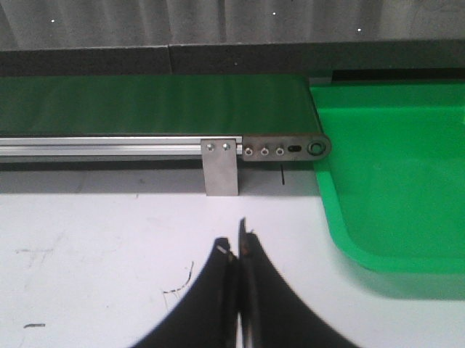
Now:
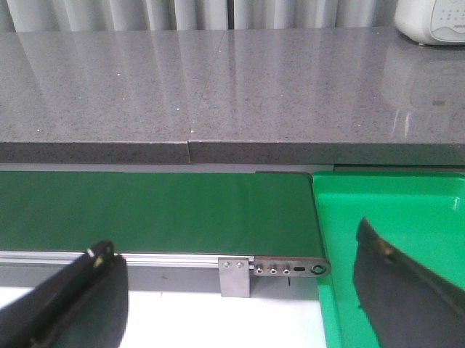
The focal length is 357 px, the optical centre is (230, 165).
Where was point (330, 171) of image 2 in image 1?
[328, 84]
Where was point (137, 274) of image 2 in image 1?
[111, 178]
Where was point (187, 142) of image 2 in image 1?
[167, 46]
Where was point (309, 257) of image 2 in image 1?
[306, 133]
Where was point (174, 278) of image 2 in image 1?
[153, 181]
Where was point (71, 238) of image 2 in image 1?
[30, 127]
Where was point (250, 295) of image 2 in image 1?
[239, 192]
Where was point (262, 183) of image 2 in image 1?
[252, 80]
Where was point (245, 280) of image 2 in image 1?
[233, 169]
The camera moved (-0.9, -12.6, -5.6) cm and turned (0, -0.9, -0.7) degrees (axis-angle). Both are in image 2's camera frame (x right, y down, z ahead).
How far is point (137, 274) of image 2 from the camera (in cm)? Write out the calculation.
Same point in image 1: (111, 178)
Lens distortion: small
Corrected for the turn = (111, 178) rotated by (0, 0.9, 0.7) degrees = (117, 177)
Parallax in y = 177 − 274 = -97 px
Pixels from centre = 177 − 165 = 12 px
Depth = (focal length × move down − pixels from centre × move ahead) ÷ parallax = (357 × (-12.6) − 12 × (-5.6)) ÷ (-97) = (-4498.2 − (-67.2)) ÷ (-97) = -4431 ÷ (-97) = 45.7 cm
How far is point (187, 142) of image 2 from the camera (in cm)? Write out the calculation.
Same point in image 1: (167, 46)
Lens distortion: small
Corrected for the turn = (167, 46) rotated by (0, 0.9, 0.7) degrees = (174, 46)
Parallax in y = 46 − 142 = -96 px
Pixels from centre = 46 − 165 = -119 px
Depth = (focal length × move down − pixels from centre × move ahead) ÷ parallax = (357 × (-12.6) − (-119) × (-5.6)) ÷ (-96) = (-4498.2 − 666.4) ÷ (-96) = -5164.6 ÷ (-96) = 53.8 cm
